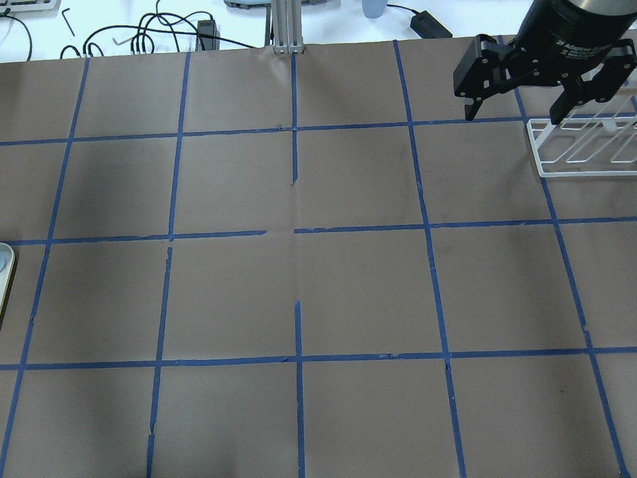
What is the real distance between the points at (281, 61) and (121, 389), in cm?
75.8
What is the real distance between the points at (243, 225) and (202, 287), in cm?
14.4
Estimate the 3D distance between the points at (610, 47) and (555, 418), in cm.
58.5
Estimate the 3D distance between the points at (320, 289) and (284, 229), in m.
0.138
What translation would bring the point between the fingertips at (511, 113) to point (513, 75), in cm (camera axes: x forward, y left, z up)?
-7.5, 3.5, 1.6
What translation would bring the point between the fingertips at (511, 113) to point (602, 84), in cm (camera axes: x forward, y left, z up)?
-5.7, -6.2, 1.3
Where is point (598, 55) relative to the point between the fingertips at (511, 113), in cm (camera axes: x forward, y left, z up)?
-13.4, -0.5, 1.1
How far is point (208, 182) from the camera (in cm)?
94.1
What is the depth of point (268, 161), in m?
0.953
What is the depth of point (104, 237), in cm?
90.0
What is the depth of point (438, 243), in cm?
86.0
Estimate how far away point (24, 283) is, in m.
0.869
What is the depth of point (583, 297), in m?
0.802
